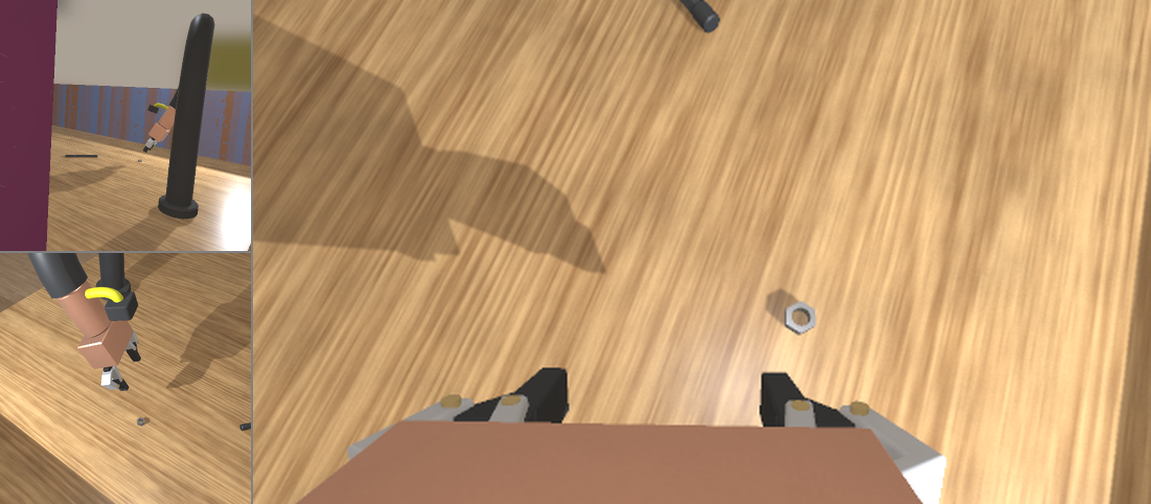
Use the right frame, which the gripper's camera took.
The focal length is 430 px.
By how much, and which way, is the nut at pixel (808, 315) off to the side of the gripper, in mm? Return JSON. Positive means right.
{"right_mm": 61}

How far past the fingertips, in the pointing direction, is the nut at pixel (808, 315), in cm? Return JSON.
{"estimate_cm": 6.3}

